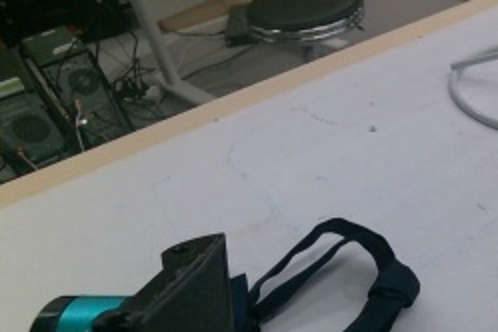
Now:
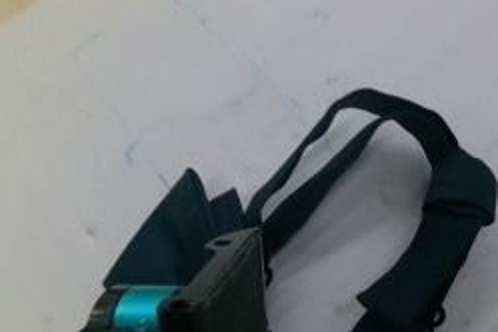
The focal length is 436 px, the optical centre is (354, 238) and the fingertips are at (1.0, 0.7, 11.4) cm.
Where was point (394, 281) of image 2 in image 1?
out of view
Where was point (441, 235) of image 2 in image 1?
[374, 310]
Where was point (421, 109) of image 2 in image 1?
[373, 233]
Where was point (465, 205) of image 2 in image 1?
[392, 290]
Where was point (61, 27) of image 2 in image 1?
[147, 170]
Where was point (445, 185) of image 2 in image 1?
[381, 279]
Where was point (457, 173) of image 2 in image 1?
[390, 272]
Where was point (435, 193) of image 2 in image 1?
[374, 283]
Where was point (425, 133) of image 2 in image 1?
[374, 248]
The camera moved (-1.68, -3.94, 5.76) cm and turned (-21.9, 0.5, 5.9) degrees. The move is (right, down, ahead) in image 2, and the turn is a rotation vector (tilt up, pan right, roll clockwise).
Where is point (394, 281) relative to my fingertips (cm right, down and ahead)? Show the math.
Same point in image 1: out of view, so can't triangulate
Estimated depth ≈ 11.9 cm
Right of the camera = (x − centre x) × depth / focal length = (394 − 354) × 11.9 / 436 = 1.1 cm
Down from the camera = (y − centre y) × depth / focal length = (281 − 238) × 11.9 / 436 = 1.2 cm
Offset = (right, down, depth) − fingertips = (1.1, 1.2, 11.9) − (1.0, 0.7, 11.4) = (0.1, 0.5, 0.5) cm
Would closing now pinch that exact spot? yes
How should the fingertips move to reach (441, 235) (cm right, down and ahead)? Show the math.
Same point in image 1: (374, 310)
Lens distortion: small
Corrected for the turn = (374, 310) rotated by (21.9, -0.5, -5.9) degrees = (369, 139)
Shift in y = 139 − 235 = -96 px
Pixels from centre = 139 − 238 = -99 px
Depth = (focal length × move down − pixels from centre × move ahead) / shift = (436 × (-3.94) − (-99) × 5.76) / (-96) = (-1717.84 − (-570.24)) / (-96) = -1147.6 / (-96) = 12.0 cm
Right of the camera = (x − centre x) × depth / focal length = (441 − 354) × 12.0 / 436 = 2.4 cm
Down from the camera = (y − centre y) × depth / focal length = (235 − 238) × 12.0 / 436 = -0.1 cm
Offset = (right, down, depth) − fingertips = (2.4, -0.1, 12.0) − (1.0, 0.7, 11.4) = (1.4, -0.8, 0.6) cm
Would closing now pinch that exact spot? maybe
